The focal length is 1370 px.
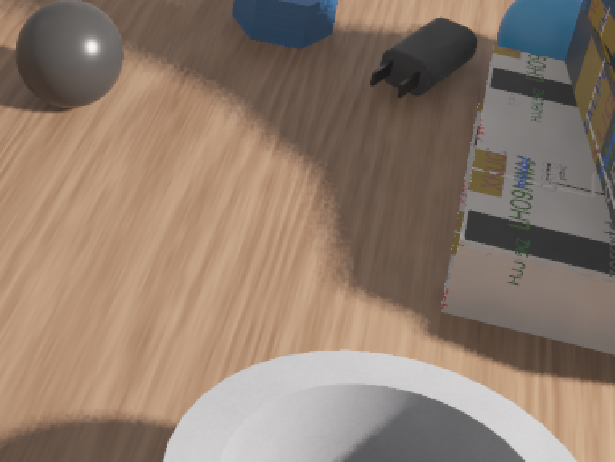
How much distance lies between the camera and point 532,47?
55.7 centimetres

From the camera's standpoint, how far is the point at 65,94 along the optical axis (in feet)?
1.612

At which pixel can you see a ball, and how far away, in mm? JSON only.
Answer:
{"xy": [70, 53], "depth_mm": 484}

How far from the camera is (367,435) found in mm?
345

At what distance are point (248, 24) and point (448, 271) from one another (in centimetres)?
17.0

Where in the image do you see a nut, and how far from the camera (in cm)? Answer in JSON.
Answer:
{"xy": [280, 12], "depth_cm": 57.0}

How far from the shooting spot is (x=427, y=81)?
554 mm

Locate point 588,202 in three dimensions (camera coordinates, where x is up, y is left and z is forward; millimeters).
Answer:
(10, -94, 461)

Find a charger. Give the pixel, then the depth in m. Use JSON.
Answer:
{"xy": [425, 57], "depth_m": 0.554}

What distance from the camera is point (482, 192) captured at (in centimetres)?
45.5

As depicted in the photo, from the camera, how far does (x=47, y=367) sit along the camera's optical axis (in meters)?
0.392

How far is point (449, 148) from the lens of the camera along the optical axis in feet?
1.739

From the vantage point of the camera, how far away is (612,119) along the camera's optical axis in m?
0.468

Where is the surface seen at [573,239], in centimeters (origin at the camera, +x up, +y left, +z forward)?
(-0.3, -8.5, 44.1)
